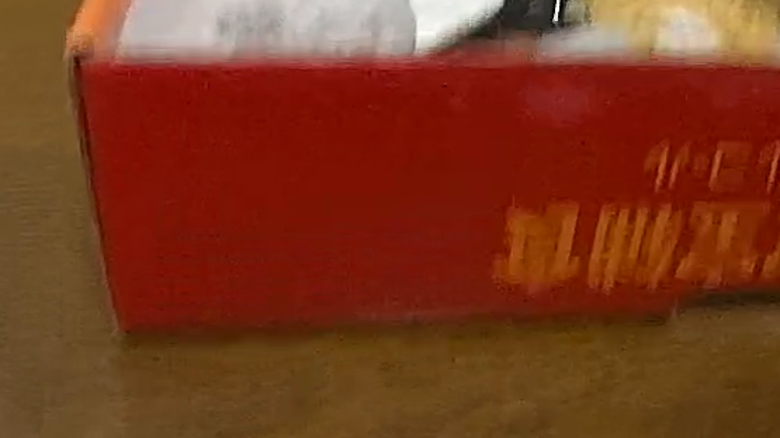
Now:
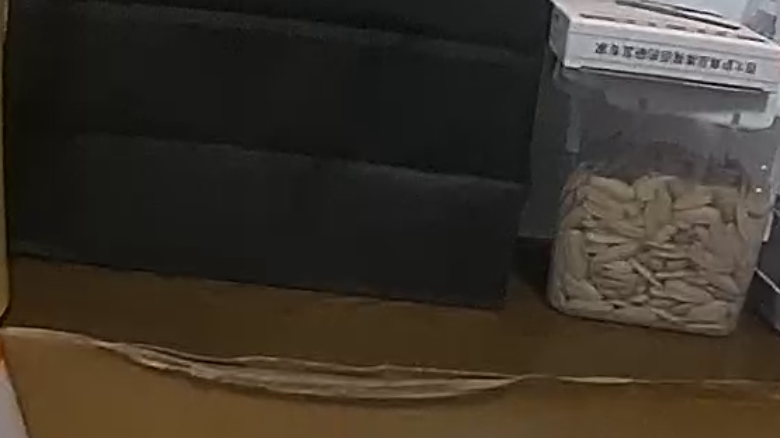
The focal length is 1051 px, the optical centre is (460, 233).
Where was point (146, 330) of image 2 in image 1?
out of view
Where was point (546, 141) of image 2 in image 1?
out of view
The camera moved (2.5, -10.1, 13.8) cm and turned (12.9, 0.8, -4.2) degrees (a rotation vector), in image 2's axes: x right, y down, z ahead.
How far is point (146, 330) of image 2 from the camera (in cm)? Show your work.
Same point in image 1: out of view, so can't triangulate
Depth by eye: about 43.7 cm
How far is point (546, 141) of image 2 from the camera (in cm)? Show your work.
Same point in image 1: out of view, so can't triangulate
Depth by eye: about 50.7 cm
